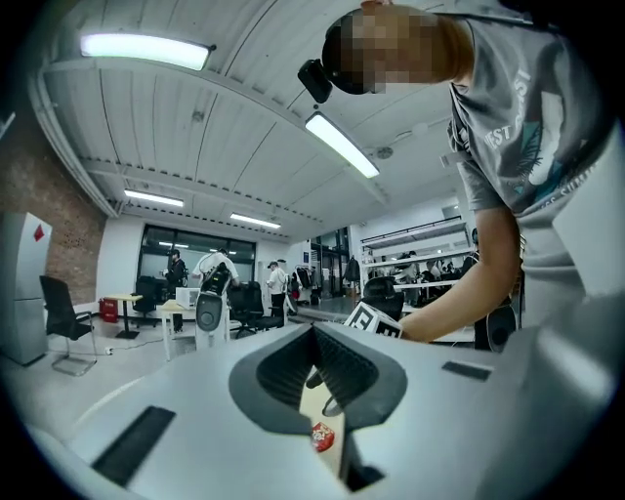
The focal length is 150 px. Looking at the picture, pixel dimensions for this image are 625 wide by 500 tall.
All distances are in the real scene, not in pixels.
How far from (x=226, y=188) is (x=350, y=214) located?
2846 millimetres

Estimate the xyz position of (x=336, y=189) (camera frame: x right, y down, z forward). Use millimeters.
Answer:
(452, -1131, 2687)

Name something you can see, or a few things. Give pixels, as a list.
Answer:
- packet (321,437)

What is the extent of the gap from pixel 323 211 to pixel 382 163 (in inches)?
69.04

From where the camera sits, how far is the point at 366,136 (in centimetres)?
155.3

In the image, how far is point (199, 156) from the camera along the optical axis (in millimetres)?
1708

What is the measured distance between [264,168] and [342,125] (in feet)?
4.385

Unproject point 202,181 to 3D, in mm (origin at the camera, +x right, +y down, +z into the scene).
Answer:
(-2047, -1265, 2231)

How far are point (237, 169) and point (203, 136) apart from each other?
0.752 metres

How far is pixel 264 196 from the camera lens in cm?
287.6

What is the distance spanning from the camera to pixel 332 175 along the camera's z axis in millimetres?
2310

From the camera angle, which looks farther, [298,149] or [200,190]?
[200,190]

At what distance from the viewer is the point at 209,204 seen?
2.996 metres

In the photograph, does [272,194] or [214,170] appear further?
[272,194]

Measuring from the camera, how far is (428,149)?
1569 millimetres

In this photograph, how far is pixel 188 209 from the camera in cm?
310.6

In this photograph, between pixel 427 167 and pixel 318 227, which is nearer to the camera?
pixel 427 167

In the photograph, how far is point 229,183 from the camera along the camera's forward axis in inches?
93.88
